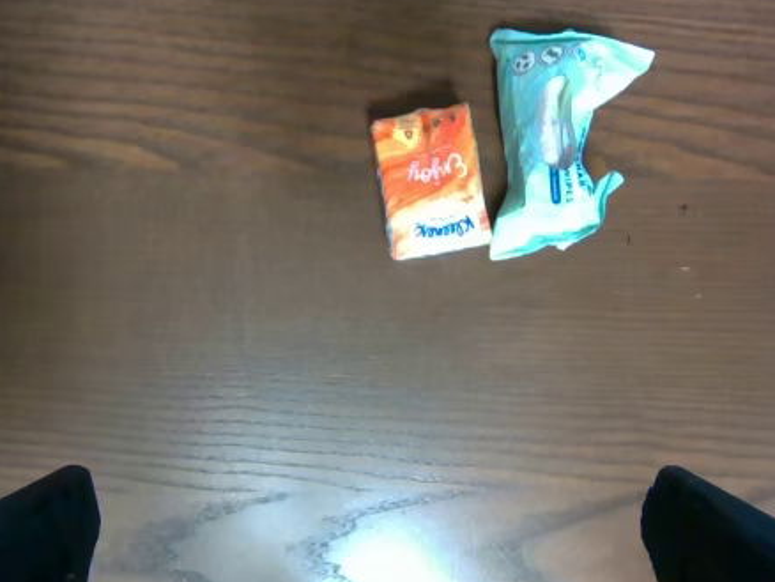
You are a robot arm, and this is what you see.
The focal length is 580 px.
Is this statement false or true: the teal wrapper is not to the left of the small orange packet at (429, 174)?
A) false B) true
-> B) true
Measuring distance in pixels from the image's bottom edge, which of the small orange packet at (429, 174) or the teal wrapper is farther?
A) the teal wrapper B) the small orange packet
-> A) the teal wrapper
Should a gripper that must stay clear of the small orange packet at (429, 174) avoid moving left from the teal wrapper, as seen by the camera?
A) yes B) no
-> A) yes
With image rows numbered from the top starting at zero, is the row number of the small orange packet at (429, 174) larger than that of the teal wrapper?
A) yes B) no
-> A) yes
